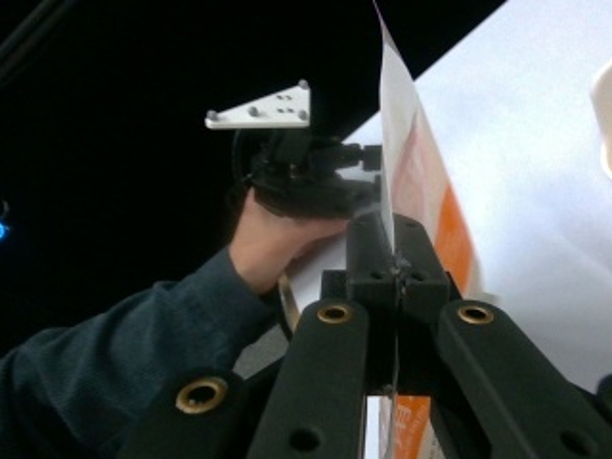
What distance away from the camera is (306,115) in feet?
1.071

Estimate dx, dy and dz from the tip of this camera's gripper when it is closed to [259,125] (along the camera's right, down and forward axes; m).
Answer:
(-0.052, -0.085, 0.204)

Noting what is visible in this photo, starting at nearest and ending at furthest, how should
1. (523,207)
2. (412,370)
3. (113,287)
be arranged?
(412,370) → (523,207) → (113,287)

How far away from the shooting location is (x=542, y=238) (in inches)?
10.62

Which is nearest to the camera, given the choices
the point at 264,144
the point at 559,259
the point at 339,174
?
the point at 559,259

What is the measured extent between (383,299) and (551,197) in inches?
10.28

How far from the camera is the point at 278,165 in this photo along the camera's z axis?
0.344 meters

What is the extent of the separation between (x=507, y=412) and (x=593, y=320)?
21.9 centimetres

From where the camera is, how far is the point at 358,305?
0.074m

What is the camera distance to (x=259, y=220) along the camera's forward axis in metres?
0.367

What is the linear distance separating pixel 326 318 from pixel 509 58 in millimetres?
433

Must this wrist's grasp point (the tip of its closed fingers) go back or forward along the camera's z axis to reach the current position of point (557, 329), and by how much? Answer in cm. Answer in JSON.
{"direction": "forward", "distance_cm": 11.8}

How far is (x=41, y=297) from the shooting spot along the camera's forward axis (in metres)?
1.264

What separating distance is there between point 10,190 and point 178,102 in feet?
1.552

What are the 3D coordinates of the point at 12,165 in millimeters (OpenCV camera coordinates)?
(-707, -155, 1060)

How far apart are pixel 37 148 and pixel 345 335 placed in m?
1.199

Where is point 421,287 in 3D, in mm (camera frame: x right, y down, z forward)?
(22, 11, 77)

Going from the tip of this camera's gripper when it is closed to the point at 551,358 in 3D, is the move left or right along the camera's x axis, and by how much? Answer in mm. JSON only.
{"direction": "right", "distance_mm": 120}

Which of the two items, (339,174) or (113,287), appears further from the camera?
(113,287)

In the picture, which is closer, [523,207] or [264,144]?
[523,207]

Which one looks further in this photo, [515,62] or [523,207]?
[515,62]

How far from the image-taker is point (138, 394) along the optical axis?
38.4 centimetres

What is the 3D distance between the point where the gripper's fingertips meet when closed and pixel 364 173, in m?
0.303

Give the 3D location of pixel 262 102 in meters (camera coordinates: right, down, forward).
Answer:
(-0.033, -0.100, 0.332)

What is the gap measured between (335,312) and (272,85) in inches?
42.41

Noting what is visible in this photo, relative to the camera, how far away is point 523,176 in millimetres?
309

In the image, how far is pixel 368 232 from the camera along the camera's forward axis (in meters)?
0.105
